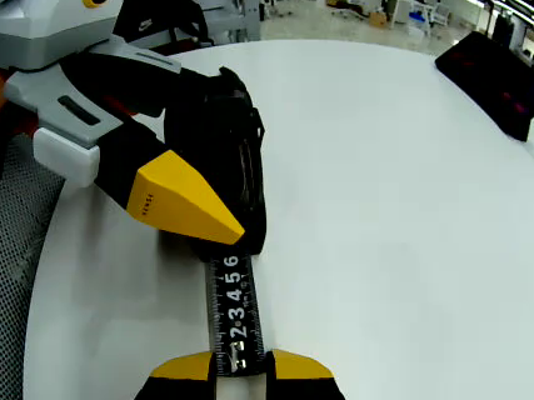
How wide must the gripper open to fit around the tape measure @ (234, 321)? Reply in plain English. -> The tape measure @ (234, 321) is approximately 2.3 centimeters in width.
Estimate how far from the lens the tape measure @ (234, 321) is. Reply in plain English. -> From where the picture was taken, the tape measure @ (234, 321) is about 11.7 centimeters away.
